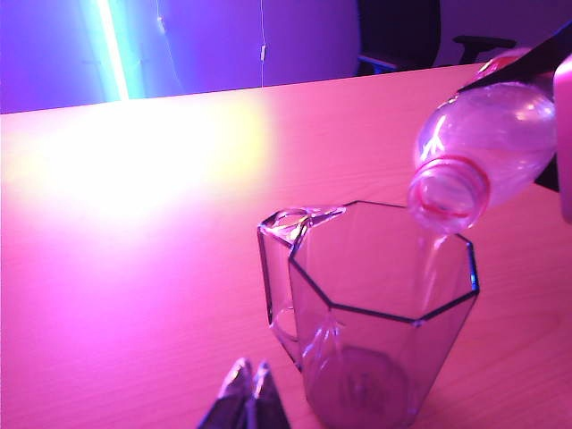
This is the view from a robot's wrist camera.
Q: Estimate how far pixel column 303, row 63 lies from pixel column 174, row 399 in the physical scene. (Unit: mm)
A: 1825 millimetres.
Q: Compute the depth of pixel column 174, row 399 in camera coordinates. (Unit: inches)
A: 9.1 inches.
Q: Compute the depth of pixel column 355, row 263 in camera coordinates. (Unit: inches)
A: 8.9 inches.
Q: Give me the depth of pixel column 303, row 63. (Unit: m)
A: 1.865 metres.
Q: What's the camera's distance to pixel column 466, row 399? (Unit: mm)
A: 229 millimetres.
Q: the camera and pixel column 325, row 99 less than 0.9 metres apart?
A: Yes.
